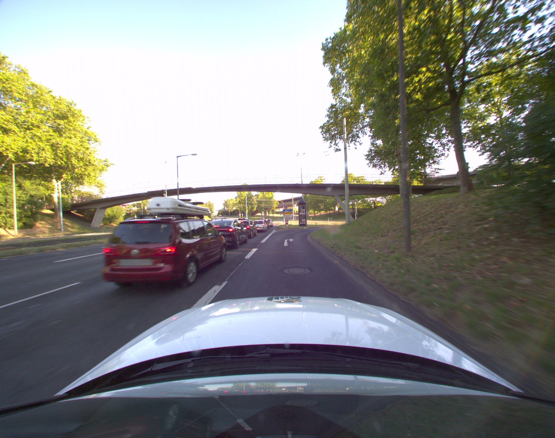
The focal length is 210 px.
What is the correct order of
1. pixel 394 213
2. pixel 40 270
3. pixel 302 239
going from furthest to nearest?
pixel 302 239, pixel 394 213, pixel 40 270

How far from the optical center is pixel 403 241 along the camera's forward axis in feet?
23.0

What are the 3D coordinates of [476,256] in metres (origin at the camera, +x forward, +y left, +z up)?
(4.93, -4.64, -0.92)

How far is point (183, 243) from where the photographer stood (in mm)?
4767

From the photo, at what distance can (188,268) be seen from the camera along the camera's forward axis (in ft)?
16.1

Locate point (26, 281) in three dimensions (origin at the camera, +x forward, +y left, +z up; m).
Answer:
(5.13, 6.30, -1.56)

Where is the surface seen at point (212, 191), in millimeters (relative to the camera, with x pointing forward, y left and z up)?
(34929, 11554, 4325)

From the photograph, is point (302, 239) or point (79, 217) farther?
point (79, 217)

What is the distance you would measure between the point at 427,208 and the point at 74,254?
16.5m

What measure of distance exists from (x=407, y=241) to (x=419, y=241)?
944 mm

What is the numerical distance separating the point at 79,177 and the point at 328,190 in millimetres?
50797

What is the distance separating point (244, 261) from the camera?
718 centimetres

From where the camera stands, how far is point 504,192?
16.5 feet

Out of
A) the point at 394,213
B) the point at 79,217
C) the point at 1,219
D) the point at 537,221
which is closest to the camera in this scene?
the point at 537,221

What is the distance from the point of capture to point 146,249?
14.3 feet

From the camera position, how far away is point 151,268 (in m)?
4.25

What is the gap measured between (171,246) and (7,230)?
142ft

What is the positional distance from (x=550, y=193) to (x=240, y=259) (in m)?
7.74

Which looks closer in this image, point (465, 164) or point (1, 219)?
point (465, 164)

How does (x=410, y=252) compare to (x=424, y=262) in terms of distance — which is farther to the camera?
(x=410, y=252)

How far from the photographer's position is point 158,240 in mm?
4332

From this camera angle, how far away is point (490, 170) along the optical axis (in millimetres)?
5264

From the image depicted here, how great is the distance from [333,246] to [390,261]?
3.40 metres
